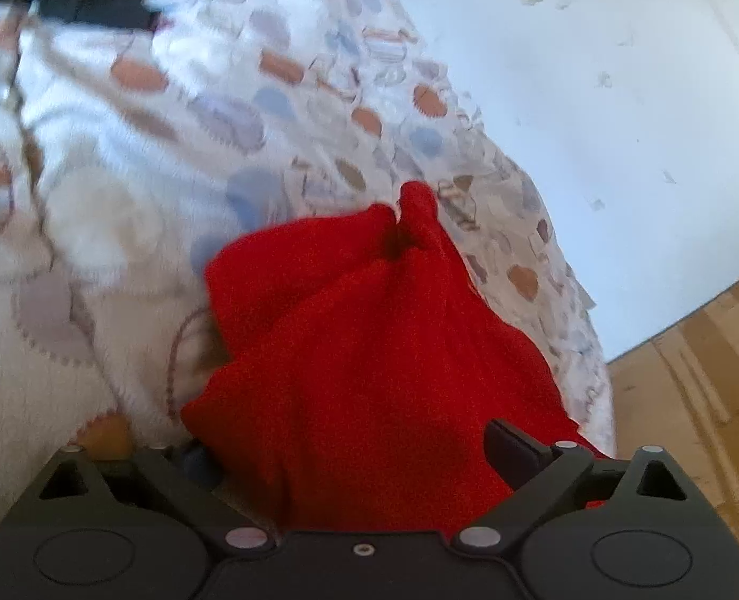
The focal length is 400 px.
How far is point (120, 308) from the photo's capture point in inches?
5.50

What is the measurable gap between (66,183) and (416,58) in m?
0.557

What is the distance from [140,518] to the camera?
0.182 ft

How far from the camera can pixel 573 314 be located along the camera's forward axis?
679mm

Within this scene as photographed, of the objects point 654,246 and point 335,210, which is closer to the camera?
point 335,210

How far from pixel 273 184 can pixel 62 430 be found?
0.181 meters

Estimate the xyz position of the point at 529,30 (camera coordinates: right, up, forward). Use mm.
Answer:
(582, 1001, 1124)

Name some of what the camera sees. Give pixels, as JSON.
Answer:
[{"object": "wooden floor", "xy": [706, 386]}]

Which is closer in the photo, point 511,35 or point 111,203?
point 111,203

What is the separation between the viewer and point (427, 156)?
1.718ft

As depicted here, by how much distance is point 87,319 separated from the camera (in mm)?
124

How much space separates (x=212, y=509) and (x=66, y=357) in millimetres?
88

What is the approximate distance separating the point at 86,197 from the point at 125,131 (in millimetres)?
46

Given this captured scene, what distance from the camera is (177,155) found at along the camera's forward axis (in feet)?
0.617

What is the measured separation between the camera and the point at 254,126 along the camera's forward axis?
0.867ft

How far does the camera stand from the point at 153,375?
13.1cm

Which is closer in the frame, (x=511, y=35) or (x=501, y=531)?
(x=501, y=531)

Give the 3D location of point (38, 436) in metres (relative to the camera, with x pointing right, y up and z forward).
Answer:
(-0.100, -0.039, 0.083)
